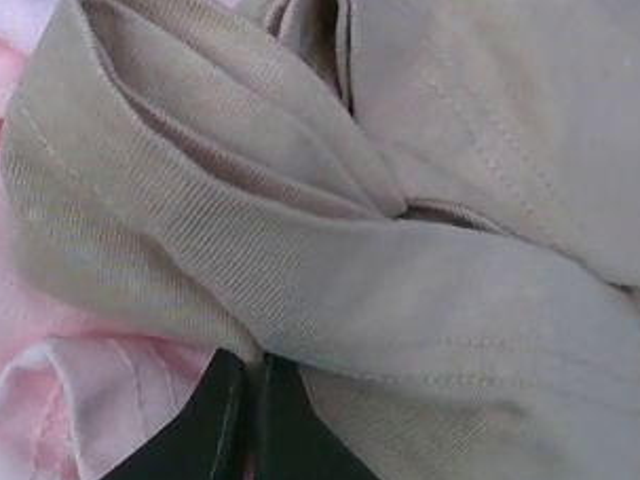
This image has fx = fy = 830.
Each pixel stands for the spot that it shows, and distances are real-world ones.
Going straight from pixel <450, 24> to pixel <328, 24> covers 2.4cm.
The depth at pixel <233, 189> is 11.8cm.
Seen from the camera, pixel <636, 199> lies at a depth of 17.0cm.
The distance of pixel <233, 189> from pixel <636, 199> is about 9.3cm.
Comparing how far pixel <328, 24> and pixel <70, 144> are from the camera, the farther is pixel <328, 24>.
